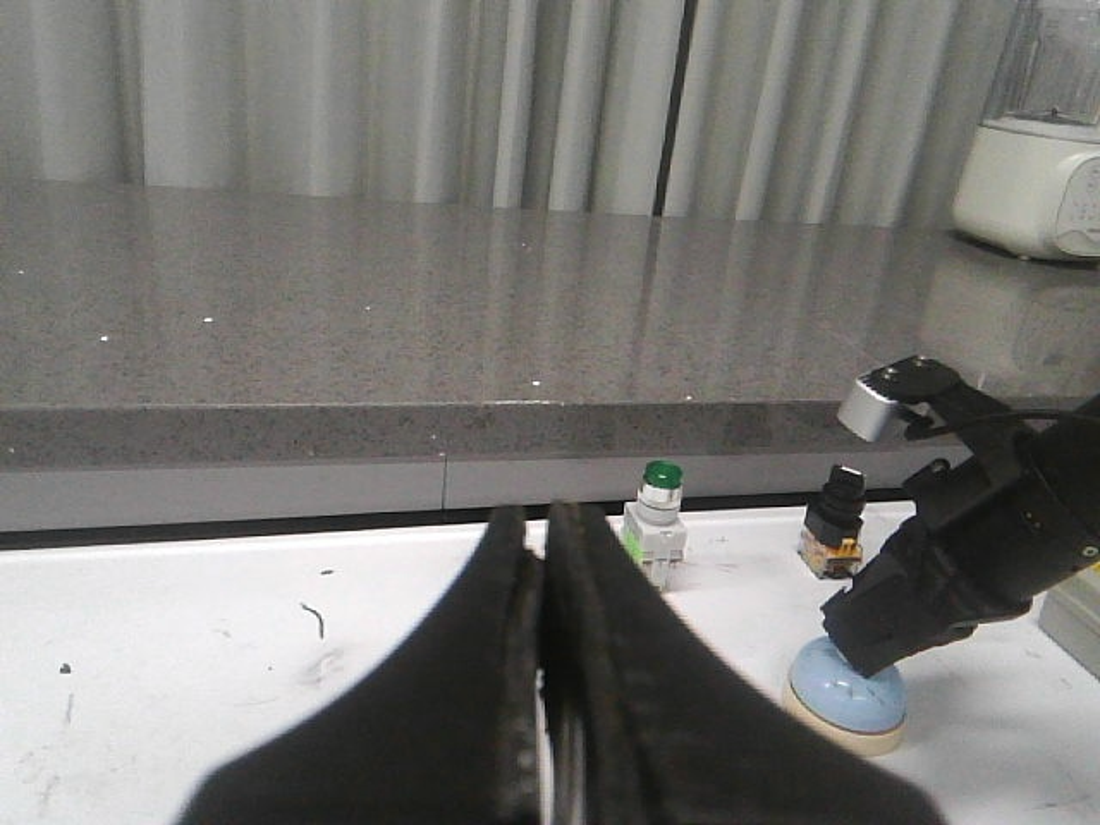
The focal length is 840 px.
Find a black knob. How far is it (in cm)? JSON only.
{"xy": [839, 521], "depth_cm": 56.4}
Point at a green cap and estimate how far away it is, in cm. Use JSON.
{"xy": [664, 473], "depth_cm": 52.4}
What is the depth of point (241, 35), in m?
1.031
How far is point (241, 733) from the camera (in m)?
0.413
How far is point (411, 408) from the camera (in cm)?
55.4
